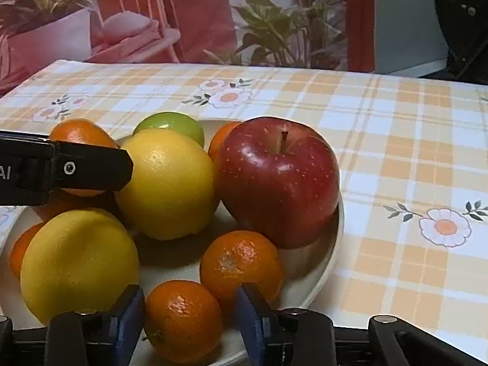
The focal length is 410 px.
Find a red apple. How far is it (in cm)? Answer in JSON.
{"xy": [279, 181], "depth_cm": 17.9}
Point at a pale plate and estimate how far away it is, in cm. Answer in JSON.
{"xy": [320, 269], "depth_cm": 17.6}
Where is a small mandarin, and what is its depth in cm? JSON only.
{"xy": [185, 322], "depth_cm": 15.9}
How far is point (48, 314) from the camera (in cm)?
17.5
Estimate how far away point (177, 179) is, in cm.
20.4
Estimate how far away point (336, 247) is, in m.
0.17
